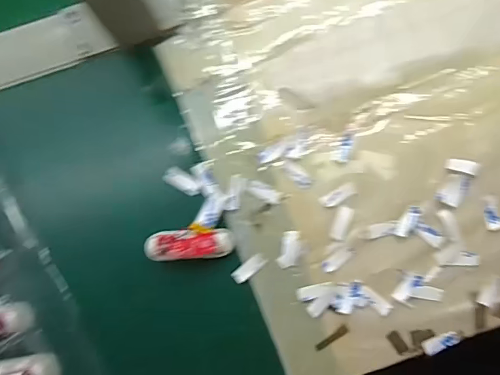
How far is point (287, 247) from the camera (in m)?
0.333
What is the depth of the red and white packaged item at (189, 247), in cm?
32.6
